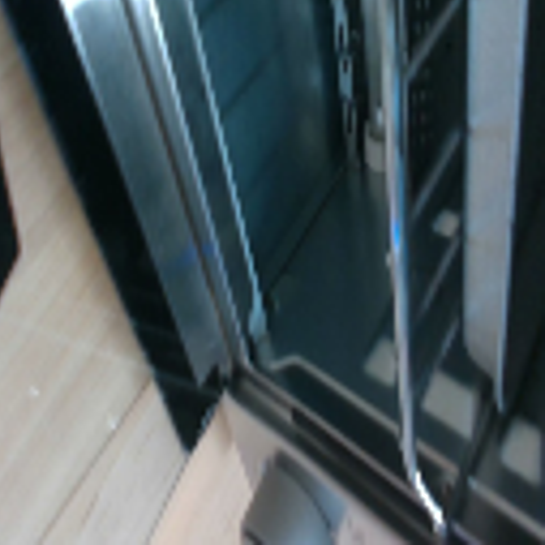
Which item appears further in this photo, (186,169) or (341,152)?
(341,152)

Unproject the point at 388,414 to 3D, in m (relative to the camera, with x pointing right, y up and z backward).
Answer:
(0.037, -0.034, -0.169)

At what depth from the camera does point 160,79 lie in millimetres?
140

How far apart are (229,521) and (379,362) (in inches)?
5.11

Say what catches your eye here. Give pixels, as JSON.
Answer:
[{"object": "thin bright wire rod", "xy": [401, 276]}]

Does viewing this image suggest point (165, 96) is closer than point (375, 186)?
Yes

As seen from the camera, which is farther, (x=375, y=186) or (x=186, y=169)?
(x=375, y=186)

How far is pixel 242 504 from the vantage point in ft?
0.904

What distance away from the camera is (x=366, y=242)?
20.6 cm

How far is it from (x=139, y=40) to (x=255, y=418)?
0.102 metres

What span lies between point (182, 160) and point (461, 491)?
10.6 cm

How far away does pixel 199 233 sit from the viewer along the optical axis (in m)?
0.165

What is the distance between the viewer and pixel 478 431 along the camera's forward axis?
6.24 inches

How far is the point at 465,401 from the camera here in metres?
0.164

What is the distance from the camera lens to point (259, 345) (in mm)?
193

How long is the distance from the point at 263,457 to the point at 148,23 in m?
0.122

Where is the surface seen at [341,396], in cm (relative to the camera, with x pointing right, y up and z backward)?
(2.3, -3.1, -17.6)

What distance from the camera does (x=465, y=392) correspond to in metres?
0.165
